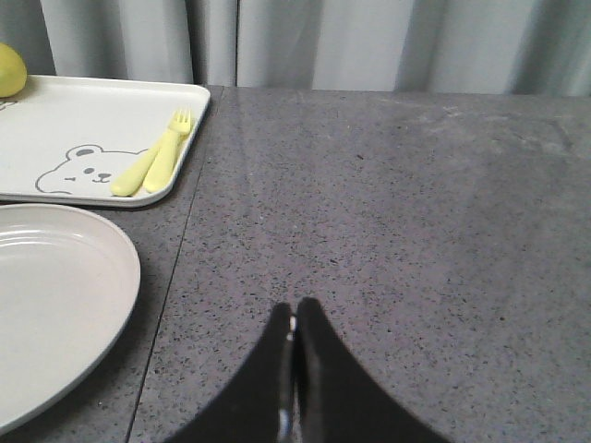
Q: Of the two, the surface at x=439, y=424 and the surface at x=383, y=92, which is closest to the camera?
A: surface at x=439, y=424
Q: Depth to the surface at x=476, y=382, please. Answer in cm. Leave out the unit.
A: 28.4
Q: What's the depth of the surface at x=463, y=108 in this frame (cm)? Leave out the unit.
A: 63.5
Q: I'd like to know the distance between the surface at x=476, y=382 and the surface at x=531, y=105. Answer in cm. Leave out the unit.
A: 50.3
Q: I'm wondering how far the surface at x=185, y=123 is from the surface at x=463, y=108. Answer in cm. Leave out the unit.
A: 37.9
